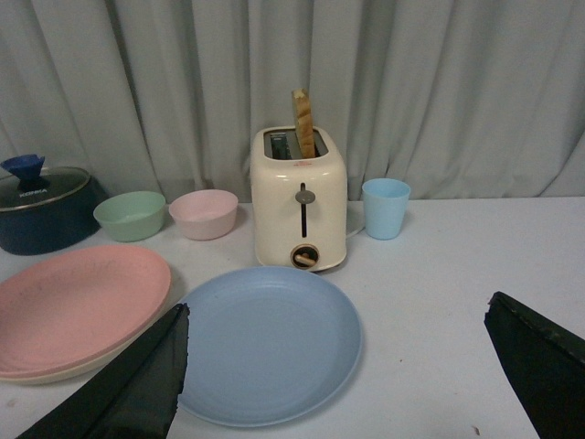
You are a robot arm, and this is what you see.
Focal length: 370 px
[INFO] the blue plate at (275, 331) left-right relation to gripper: left
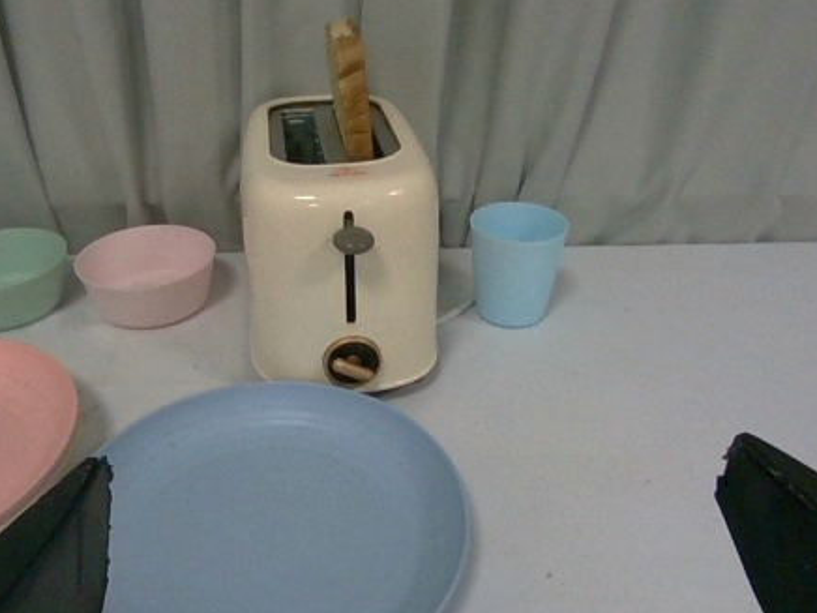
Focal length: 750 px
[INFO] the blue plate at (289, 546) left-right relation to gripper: left
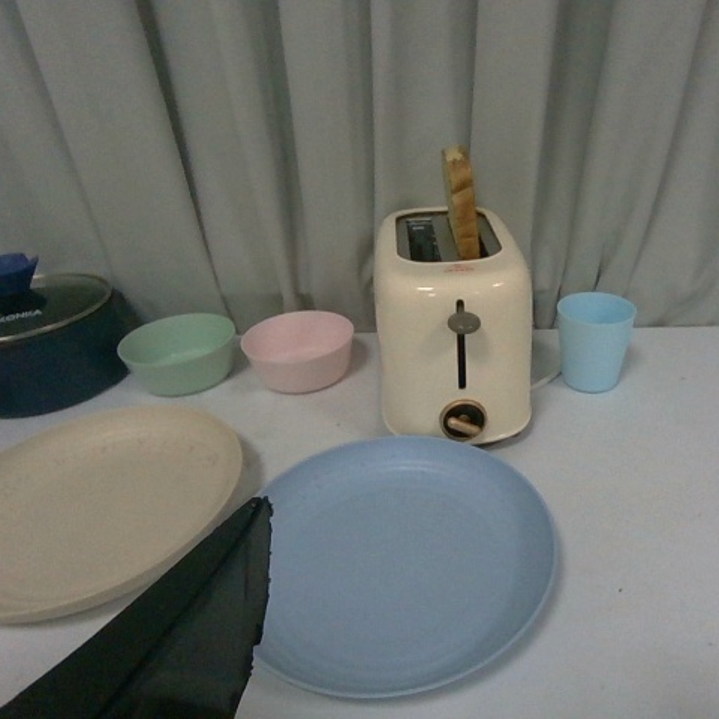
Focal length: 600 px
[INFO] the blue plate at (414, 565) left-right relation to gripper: left
